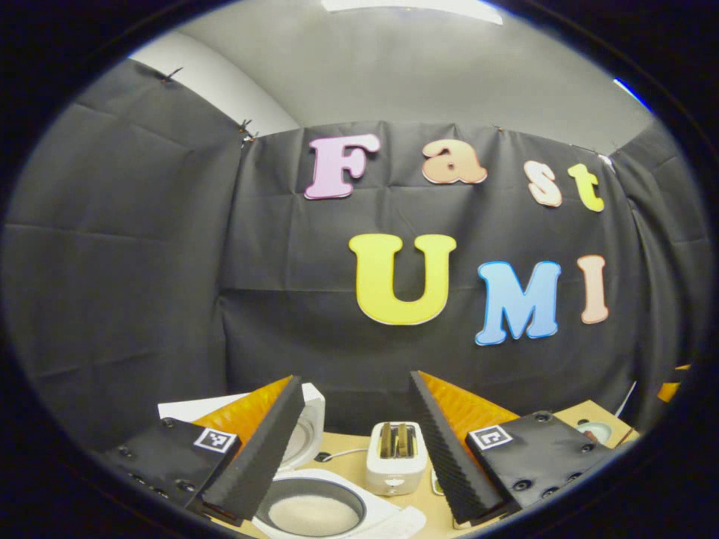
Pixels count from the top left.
Input: From where this photo was taken, how far away is the spot at pixel (532, 366)?
Output: 64.5cm
Input: From where this photo was taken, how far away is the spot at pixel (198, 155)?
Output: 67.3cm
Input: From where this photo was taken, how far away is the spot at pixel (502, 275)?
Output: 72.9cm
Input: From where this photo was taken, how far away is the spot at pixel (480, 286)?
Output: 74.6cm
Input: From where this photo was taken, how far away is the spot at pixel (544, 352)?
Output: 63.7cm
Input: From where this photo was taken, how far away is the spot at pixel (359, 323)?
Output: 77.2cm
